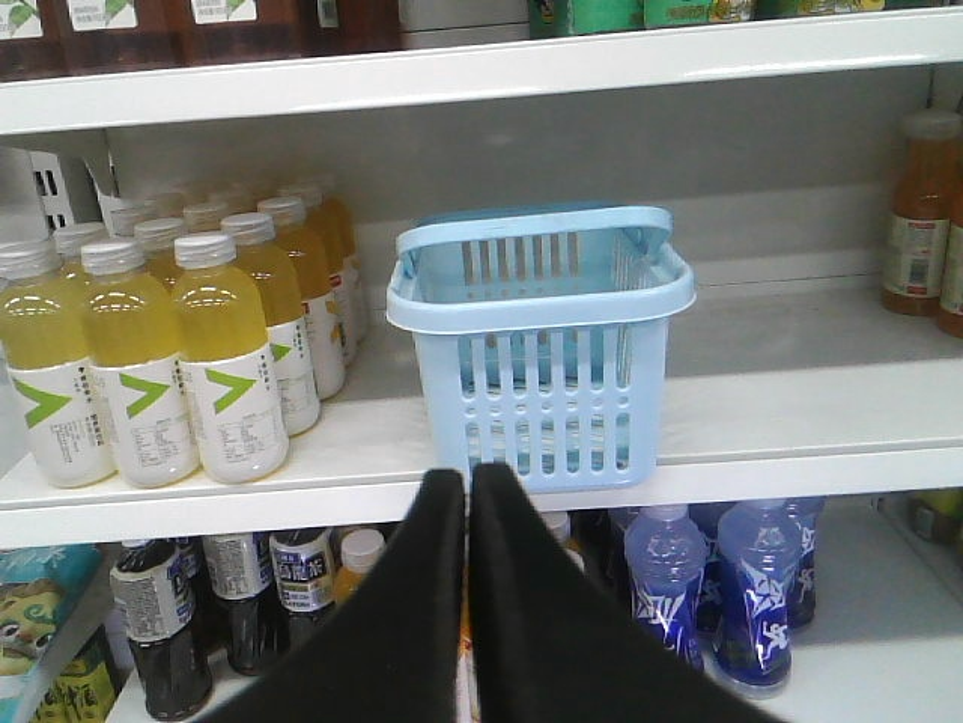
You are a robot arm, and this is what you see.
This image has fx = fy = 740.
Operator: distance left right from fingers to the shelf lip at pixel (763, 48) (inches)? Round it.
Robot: right by 7
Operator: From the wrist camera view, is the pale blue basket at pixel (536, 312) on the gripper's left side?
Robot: No.
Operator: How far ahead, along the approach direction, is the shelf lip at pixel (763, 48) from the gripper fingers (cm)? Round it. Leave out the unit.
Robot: 37
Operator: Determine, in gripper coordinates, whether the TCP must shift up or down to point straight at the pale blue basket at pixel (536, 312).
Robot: down
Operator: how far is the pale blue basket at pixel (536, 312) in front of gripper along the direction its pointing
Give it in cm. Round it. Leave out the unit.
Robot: 32
